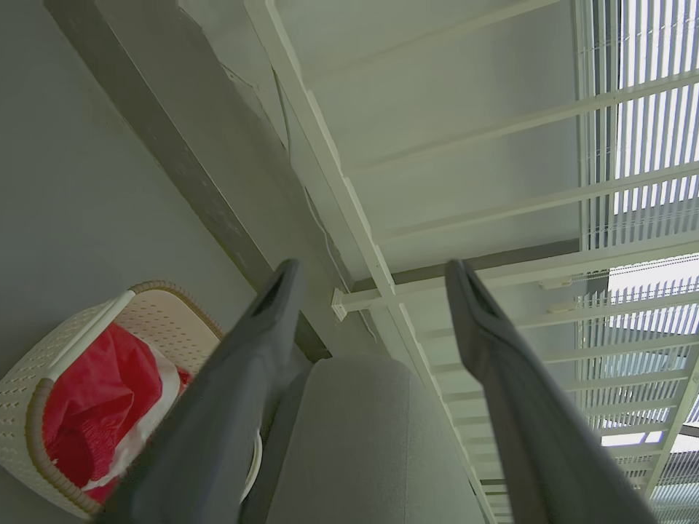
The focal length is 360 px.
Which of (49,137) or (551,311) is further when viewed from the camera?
(551,311)

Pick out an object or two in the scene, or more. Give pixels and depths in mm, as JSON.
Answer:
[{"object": "basket", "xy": [12, 407], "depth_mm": 297}]

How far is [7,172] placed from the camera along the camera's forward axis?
40.8 centimetres

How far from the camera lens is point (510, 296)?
111.3cm

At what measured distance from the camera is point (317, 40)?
2.553 feet

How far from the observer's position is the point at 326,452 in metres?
0.60

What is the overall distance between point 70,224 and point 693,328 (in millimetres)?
1446

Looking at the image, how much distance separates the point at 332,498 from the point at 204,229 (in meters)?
0.52

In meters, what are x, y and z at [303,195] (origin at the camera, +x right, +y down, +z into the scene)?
(-0.128, -0.186, 0.989)

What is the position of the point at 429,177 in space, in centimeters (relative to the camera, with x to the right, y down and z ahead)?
(23.1, -24.5, 101.9)

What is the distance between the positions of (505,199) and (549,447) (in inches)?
42.87

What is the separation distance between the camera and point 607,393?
1.16 meters

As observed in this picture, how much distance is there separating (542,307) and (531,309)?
0.099 ft

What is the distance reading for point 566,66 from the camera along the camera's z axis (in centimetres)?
77.6

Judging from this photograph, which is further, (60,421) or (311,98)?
(311,98)

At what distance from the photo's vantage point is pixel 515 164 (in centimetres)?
96.0

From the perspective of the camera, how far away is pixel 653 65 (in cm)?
65.4
